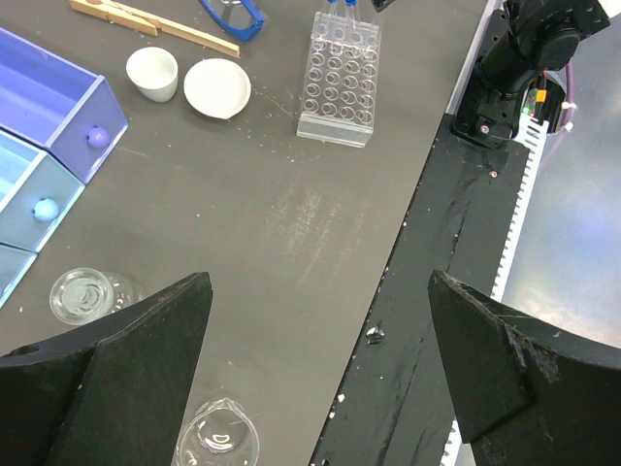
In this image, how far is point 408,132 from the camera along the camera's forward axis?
1.421ft

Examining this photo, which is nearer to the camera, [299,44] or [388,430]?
[388,430]

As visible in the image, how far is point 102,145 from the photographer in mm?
336

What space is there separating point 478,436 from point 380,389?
272 millimetres

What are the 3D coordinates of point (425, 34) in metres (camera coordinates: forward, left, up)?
(0.471, -0.138, 0.250)

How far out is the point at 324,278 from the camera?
1.237 feet

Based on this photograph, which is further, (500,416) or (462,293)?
(462,293)

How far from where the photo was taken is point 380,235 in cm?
39.8

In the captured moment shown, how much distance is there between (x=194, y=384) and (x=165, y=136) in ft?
0.793

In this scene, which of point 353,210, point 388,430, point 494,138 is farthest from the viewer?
point 494,138

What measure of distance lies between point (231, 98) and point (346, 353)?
280mm

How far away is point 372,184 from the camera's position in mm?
410

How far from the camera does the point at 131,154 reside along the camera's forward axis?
1.220 feet

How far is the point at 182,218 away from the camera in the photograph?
0.366 metres

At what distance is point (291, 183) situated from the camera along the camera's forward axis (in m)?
0.394

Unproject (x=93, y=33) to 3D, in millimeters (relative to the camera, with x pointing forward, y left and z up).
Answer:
(394, 233, 210)

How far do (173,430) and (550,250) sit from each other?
1.445 feet

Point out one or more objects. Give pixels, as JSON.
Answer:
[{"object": "small clear dish", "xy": [220, 439]}]
